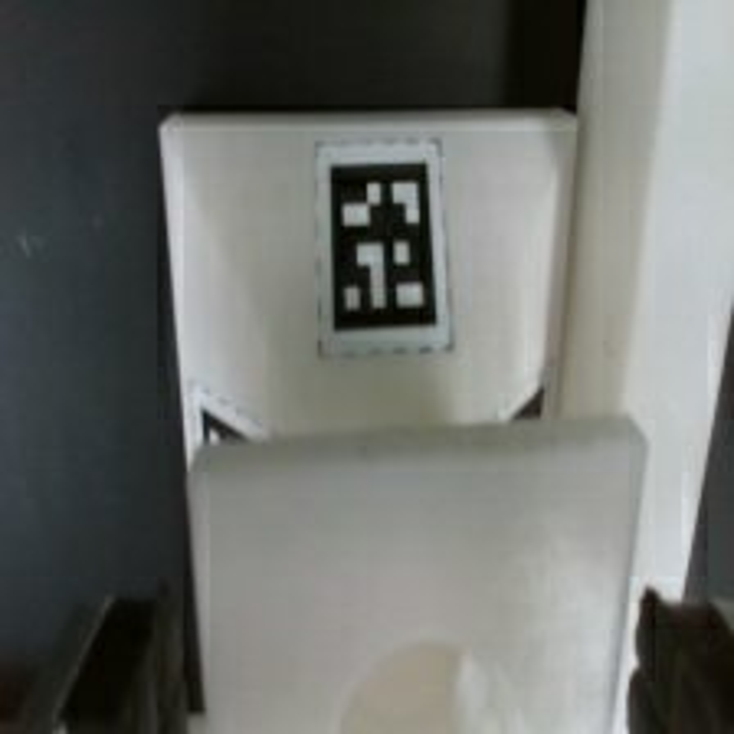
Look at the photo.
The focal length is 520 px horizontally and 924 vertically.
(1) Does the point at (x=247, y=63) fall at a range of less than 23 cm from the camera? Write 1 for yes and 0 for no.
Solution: 1
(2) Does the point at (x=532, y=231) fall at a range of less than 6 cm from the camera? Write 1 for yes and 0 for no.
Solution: 0
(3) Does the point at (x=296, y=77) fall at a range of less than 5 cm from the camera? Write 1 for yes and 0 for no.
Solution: 0
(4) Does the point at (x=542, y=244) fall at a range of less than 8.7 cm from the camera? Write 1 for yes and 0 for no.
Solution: 0
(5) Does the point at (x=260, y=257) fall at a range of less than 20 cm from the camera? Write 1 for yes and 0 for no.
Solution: 1
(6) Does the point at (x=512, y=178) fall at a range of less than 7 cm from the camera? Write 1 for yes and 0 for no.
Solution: 0
